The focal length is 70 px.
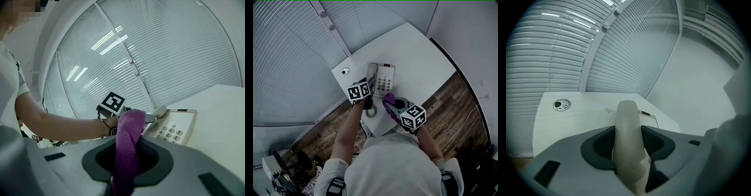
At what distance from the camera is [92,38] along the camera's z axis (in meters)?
0.628

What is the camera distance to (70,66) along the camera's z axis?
853mm

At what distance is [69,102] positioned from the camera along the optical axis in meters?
1.033

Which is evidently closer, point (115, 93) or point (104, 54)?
point (115, 93)

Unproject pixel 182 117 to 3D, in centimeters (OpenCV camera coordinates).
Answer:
(20.3, 6.8, 18.3)

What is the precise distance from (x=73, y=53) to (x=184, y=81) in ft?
4.360

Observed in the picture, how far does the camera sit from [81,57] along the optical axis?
735 millimetres

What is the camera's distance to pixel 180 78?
420mm

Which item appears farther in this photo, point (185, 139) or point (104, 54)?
point (104, 54)

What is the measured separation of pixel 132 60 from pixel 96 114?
2.388ft

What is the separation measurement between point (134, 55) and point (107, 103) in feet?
1.653

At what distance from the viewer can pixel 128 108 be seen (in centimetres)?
20.9

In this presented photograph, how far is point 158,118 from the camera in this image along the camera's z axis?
271 millimetres

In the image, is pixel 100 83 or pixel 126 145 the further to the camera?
pixel 100 83

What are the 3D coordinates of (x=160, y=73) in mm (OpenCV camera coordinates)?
(290, -190, 474)

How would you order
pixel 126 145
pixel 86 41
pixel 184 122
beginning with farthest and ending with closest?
pixel 86 41 > pixel 184 122 > pixel 126 145

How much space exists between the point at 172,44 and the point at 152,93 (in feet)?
1.444

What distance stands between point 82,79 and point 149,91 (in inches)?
31.18

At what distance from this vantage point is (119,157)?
0.064m

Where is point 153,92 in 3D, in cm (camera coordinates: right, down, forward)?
(25.0, -4.5, 52.7)

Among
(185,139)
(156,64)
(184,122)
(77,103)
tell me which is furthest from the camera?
(77,103)

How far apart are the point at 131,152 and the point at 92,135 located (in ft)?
0.564

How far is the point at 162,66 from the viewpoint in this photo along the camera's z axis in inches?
17.95
